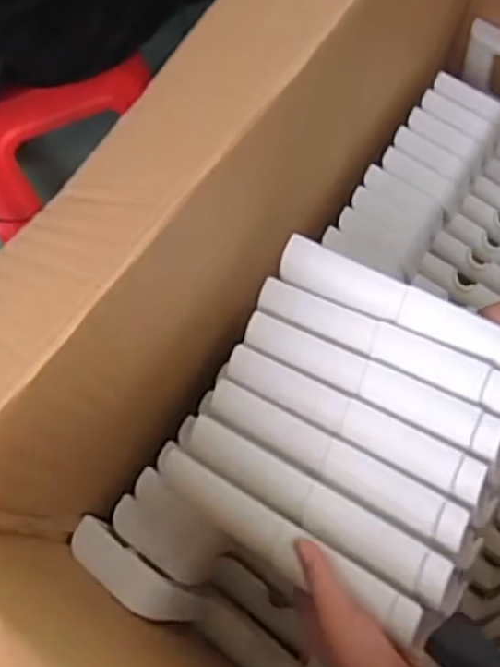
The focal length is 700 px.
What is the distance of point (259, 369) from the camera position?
0.55 m

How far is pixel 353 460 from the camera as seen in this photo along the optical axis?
49.2 centimetres

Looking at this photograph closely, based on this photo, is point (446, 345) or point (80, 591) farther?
point (80, 591)

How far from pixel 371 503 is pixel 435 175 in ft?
1.20

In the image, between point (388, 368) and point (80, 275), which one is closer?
point (80, 275)

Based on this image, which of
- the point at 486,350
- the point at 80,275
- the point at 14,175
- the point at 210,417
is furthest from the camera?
the point at 14,175

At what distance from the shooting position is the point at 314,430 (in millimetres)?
511

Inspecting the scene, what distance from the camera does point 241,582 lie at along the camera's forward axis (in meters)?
0.71

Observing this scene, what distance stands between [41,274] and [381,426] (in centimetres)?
24.7

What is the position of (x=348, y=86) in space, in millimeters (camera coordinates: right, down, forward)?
(94, -236, 639)

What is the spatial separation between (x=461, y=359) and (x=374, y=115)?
32.3cm

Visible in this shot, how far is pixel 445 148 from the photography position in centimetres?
70.8

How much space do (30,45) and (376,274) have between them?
23.53 inches

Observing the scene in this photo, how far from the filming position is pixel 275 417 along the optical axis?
1.729ft

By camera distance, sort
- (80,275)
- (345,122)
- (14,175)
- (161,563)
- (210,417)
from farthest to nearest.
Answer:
(14,175), (345,122), (161,563), (210,417), (80,275)

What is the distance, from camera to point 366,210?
27.25 inches

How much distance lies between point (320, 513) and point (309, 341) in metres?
0.12

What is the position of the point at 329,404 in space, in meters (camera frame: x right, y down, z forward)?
(0.058, 0.048, 0.512)

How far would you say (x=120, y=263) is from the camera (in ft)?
1.35

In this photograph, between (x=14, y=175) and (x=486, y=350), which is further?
(x=14, y=175)

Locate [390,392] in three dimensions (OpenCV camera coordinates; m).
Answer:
(0.099, 0.039, 0.495)

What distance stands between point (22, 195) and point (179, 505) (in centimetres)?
65.1

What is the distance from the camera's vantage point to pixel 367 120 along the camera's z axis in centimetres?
69.5
